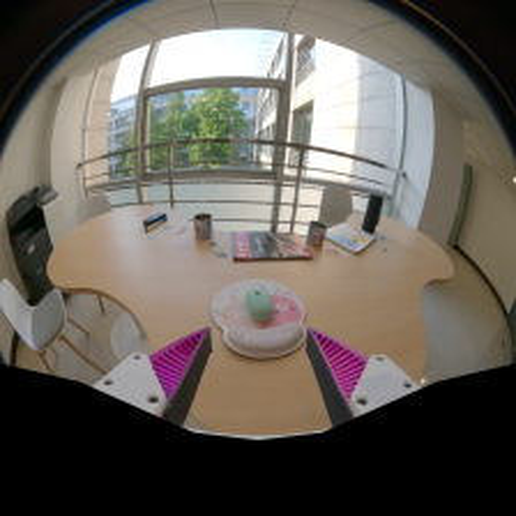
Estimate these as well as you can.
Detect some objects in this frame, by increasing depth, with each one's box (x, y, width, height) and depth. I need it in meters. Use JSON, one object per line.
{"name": "patterned mug", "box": [193, 214, 19, 26], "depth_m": 0.713}
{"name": "magazine", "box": [230, 230, 83, 30], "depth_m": 0.731}
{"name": "patterned mug", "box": [306, 221, 21, 25], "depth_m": 0.739}
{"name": "white booklet", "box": [325, 223, 50, 30], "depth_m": 0.862}
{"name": "black cylindrical bottle", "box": [362, 193, 20, 42], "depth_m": 0.891}
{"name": "white chair", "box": [318, 184, 34, 42], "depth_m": 1.631}

